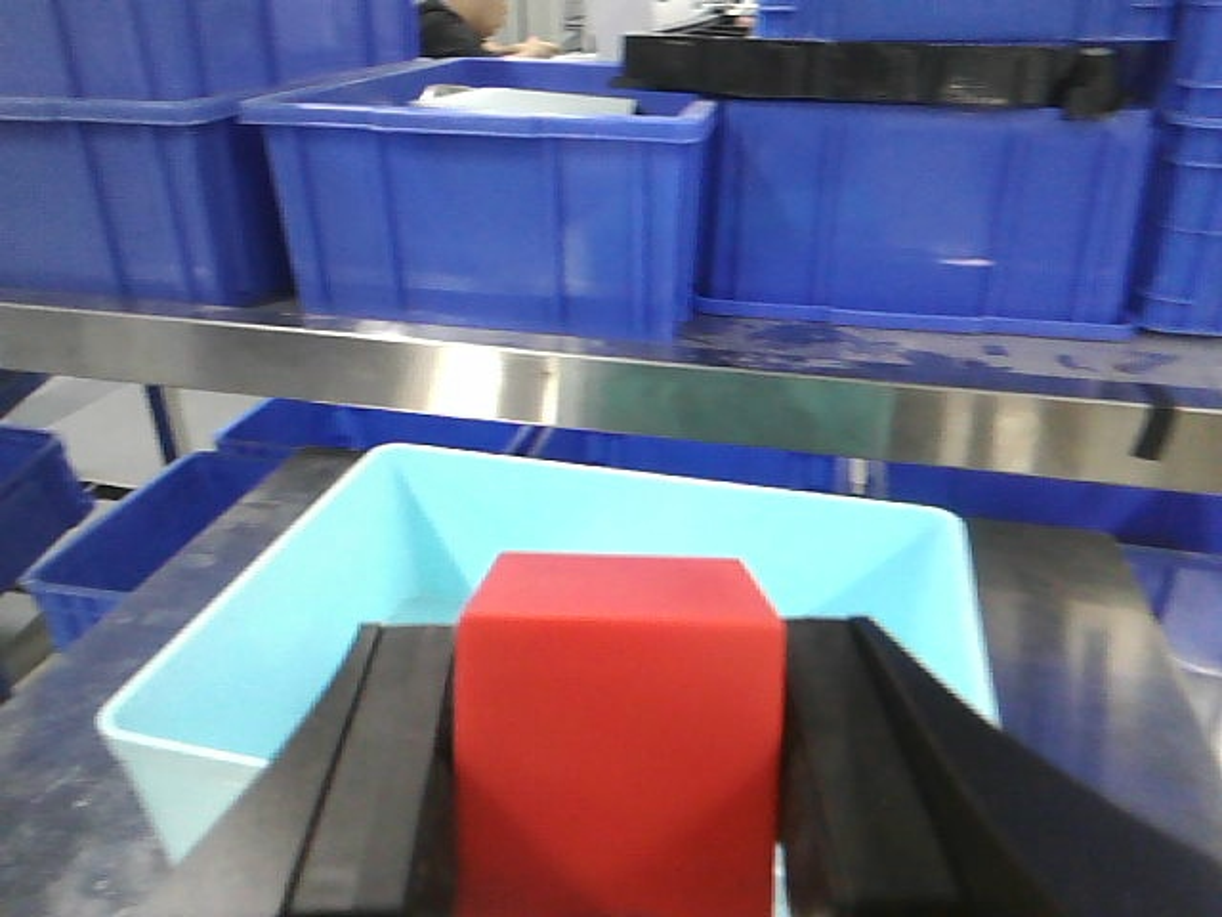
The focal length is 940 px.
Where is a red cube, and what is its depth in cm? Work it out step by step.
Pixel: (621, 679)
Edges: (455, 735), (779, 735)
Size in the image = 779 − 455 = 324 px
Actual size ≈ 3.4 cm
Distance from the camera = focal length × actual size ÷ size in the image = 940 × 3.4 ÷ 324 = 9.9 cm
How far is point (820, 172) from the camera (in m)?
0.740
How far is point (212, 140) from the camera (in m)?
0.729
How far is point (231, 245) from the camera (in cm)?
76.1
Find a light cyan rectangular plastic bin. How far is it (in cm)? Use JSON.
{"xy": [401, 539], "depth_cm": 55.2}
